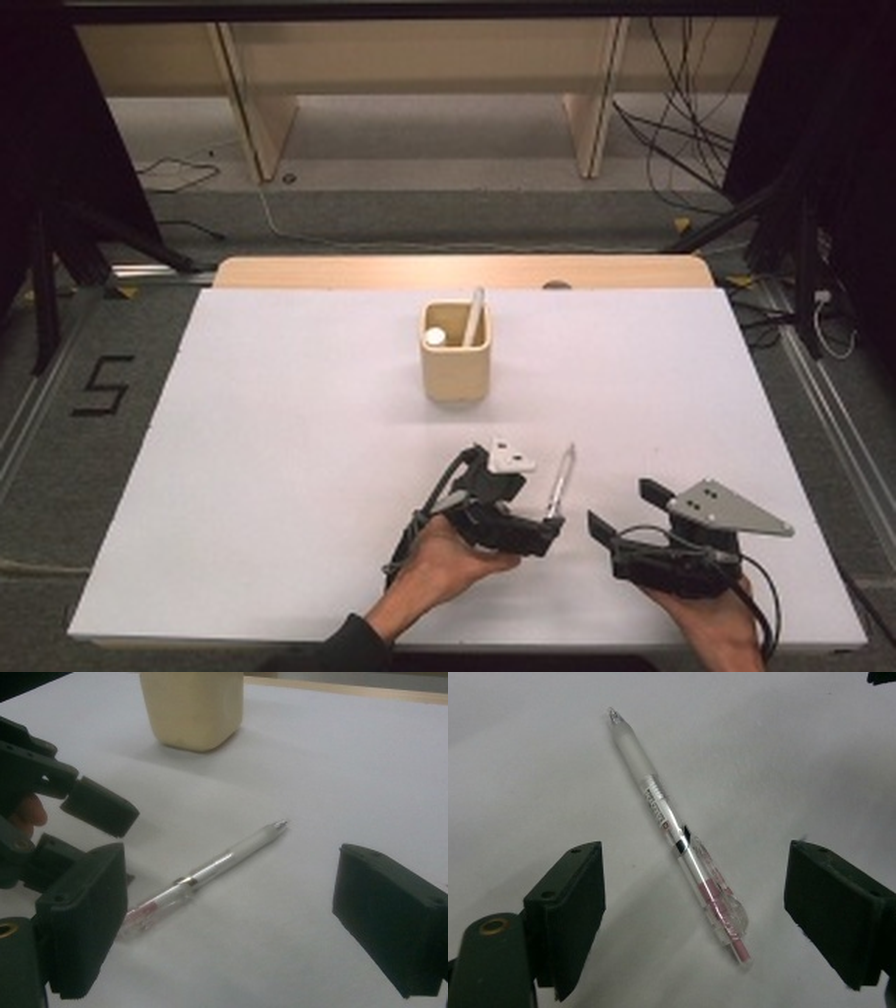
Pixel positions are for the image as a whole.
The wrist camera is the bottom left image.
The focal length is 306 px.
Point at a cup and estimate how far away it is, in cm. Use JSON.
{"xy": [192, 706], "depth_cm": 27.9}
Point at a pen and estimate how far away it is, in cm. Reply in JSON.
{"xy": [214, 868], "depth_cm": 19.8}
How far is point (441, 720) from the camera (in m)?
0.320
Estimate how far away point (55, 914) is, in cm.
6.4
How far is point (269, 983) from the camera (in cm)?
14.8
